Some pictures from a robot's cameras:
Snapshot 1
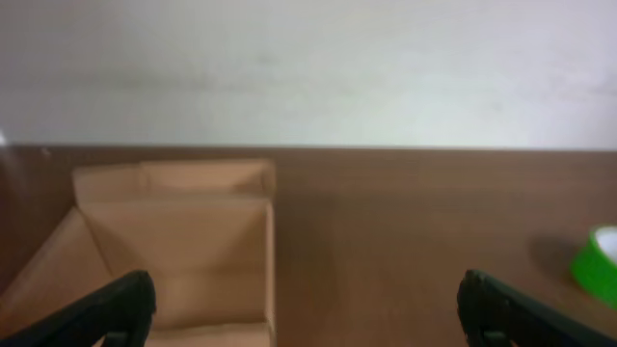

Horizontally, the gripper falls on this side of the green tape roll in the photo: left
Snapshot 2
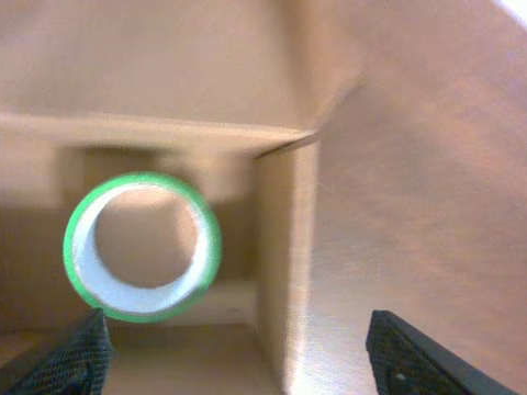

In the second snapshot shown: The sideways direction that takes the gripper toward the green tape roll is left.
